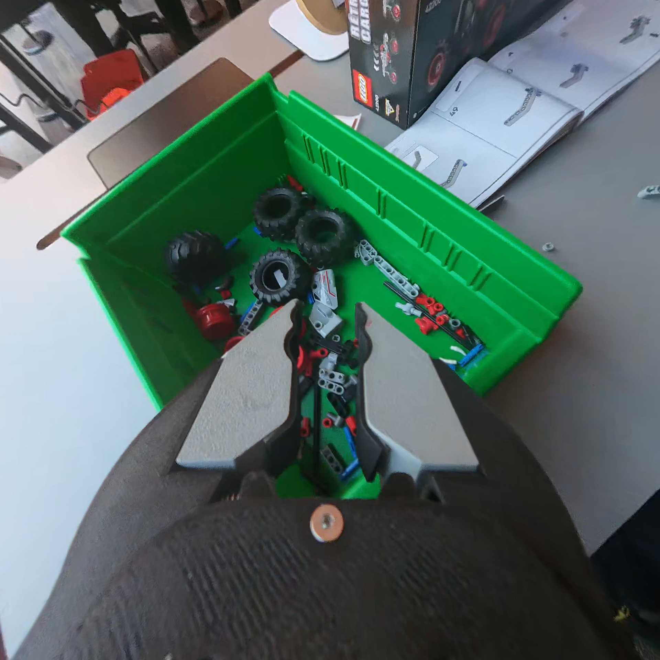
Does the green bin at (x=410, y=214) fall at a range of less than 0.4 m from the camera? Yes.
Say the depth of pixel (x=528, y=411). About 0.215 m.
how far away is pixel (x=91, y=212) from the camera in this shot About 0.219 m.
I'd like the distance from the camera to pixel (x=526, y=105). About 0.268 m.
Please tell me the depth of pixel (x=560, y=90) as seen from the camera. About 0.286 m.
